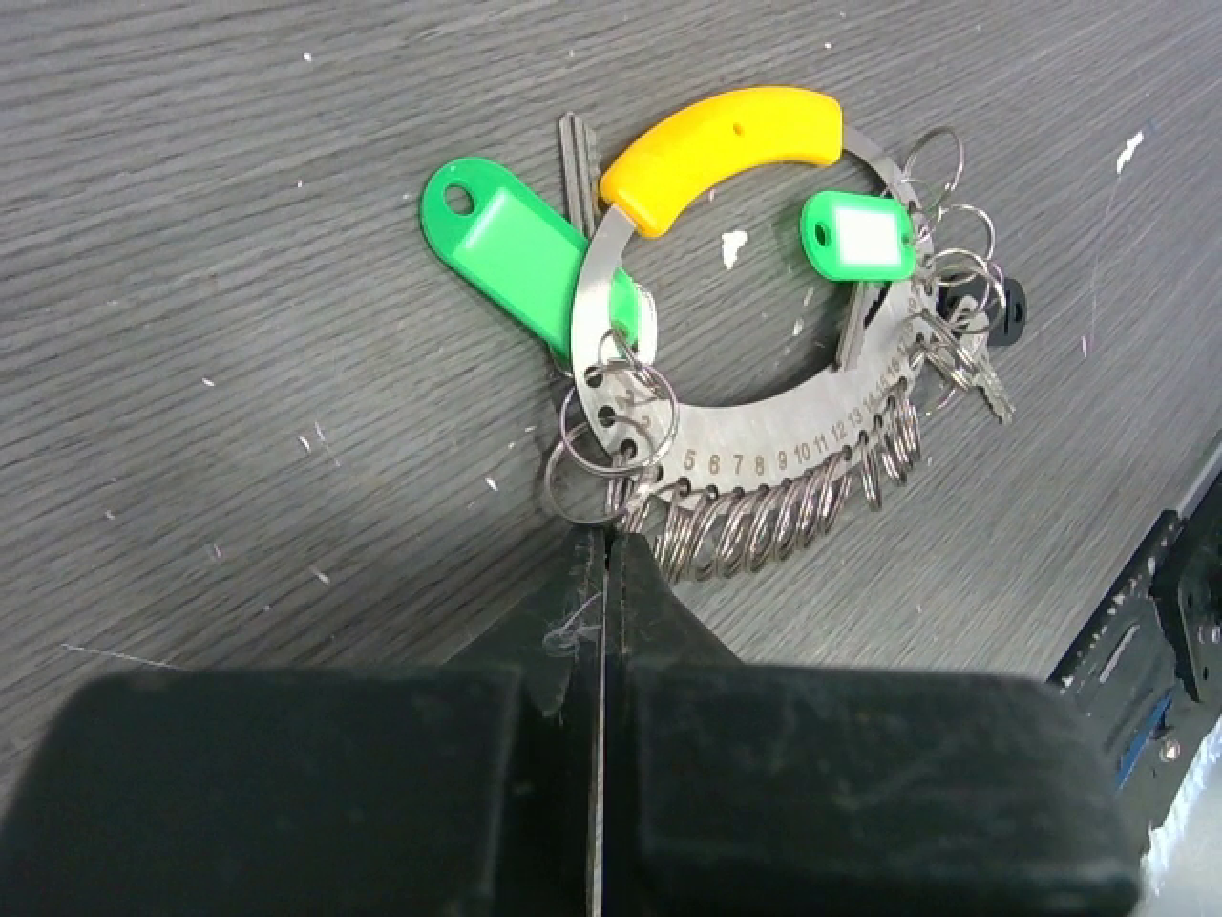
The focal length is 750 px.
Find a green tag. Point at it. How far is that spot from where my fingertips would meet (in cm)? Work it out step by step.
Where the fingertips would meet: at (599, 547), depth ≈ 14.9 cm
Green tag: at (503, 237), depth ≈ 13.5 cm
Forward = object depth - fingertip depth = 13.5 - 14.9 = -1.4 cm
Right of the fingertips ≈ -1.7 cm
Down from the fingertips ≈ -5.7 cm
Distance = √(forward² + right² + down²) = √((-1.4)² + (-1.7)² + (-5.7)²) = 6.1 cm
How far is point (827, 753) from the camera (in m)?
0.033
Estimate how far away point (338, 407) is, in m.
0.124
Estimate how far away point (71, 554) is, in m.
0.103
